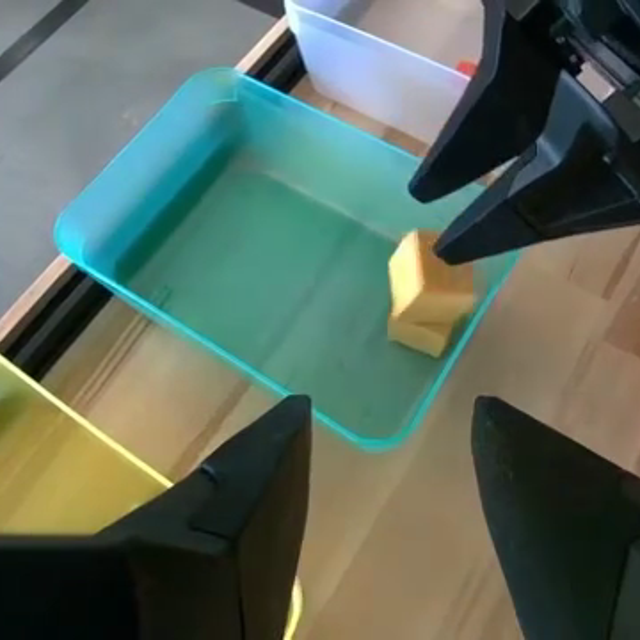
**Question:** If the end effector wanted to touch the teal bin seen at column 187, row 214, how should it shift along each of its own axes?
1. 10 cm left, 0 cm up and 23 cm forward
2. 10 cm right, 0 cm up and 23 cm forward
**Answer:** 1

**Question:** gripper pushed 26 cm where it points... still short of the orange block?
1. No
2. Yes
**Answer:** 1

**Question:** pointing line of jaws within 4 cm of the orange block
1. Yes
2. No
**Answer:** 1

